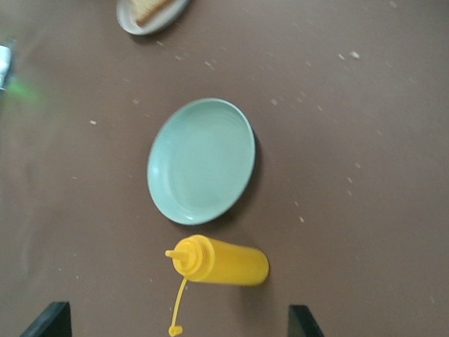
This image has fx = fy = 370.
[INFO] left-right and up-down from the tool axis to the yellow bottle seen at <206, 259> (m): 0.012 to the right / 0.049 down
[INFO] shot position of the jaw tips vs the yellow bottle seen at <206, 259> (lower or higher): lower
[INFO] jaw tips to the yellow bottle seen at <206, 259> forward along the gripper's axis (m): 0.210
